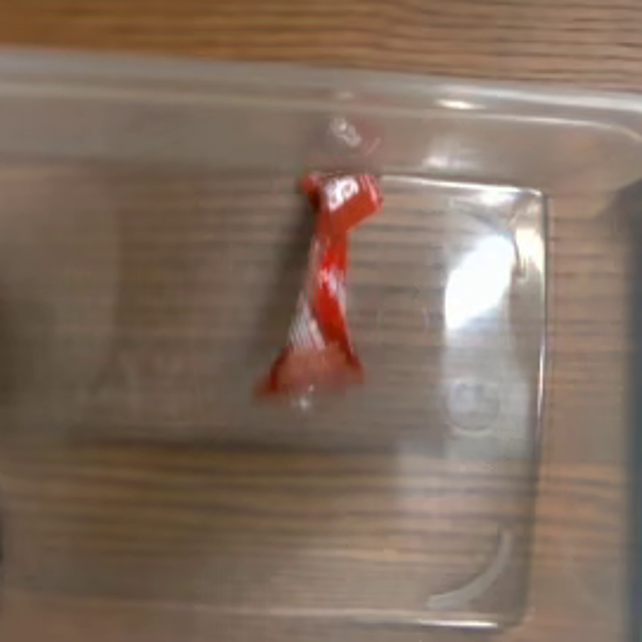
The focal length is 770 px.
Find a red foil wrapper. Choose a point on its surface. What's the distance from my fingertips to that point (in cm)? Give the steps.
Where the fingertips would meet: pixel (339, 516), depth ≈ 9.5 cm
Red foil wrapper: pixel (316, 368), depth ≈ 27.6 cm
Forward = object depth − fingertip depth = 27.6 − 9.5 = 18.1 cm
Right of the fingertips ≈ -1.0 cm
Down from the fingertips ≈ 1.1 cm
Straight-line distance = √(forward² + right² + down²) = √(18.1² + (-1.0)² + 1.1²) = 18.2 cm
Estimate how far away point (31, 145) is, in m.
0.274
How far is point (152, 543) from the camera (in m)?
0.276
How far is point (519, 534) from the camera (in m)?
0.275
